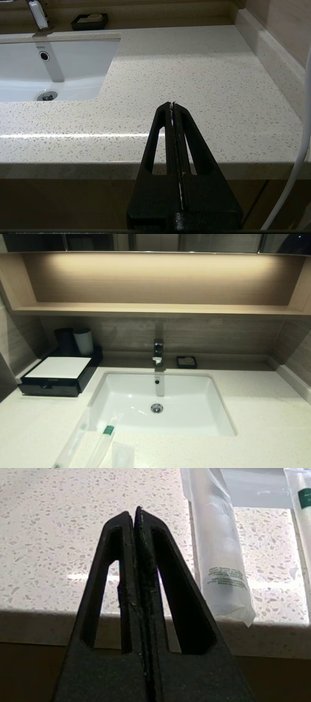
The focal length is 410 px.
Could you check which is nearer to the camera, the point at [65, 470] or the point at [40, 609]?
point at [40, 609]
From where this photo was taken, how far away is the point at [267, 563]? (Unit: millimeters)
325
Let me know whether the point at [288, 686] is farther from the camera than 700 mm.
No
distance from the point at [201, 509] to the point at [288, 686]? (Unit: millimeters)
161
What's the distance between the point at [267, 563] and the point at [32, 662]? (Unit: millimeters)
198
Depth estimate for the point at [201, 509], please. (Unit: millimeters)
351
